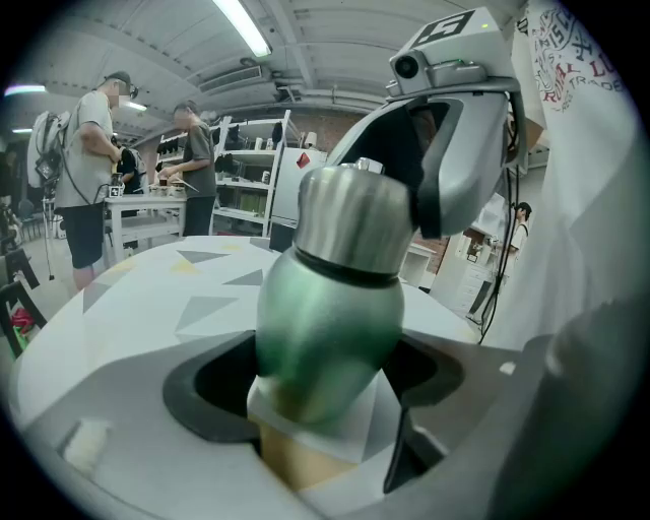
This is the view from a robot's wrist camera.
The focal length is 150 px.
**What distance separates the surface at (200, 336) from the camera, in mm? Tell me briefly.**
The surface at (200, 336) is at a depth of 105 millimetres.

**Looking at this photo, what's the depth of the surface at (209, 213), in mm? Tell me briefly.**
The surface at (209, 213) appears at a camera distance of 1002 millimetres.

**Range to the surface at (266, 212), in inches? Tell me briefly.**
The surface at (266, 212) is at a depth of 71.2 inches.

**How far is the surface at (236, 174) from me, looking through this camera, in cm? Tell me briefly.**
The surface at (236, 174) appears at a camera distance of 228.9 centimetres.

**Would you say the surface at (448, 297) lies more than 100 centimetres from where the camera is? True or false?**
true

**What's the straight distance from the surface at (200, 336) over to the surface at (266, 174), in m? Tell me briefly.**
The straight-line distance between the surface at (200, 336) and the surface at (266, 174) is 2.109 metres.

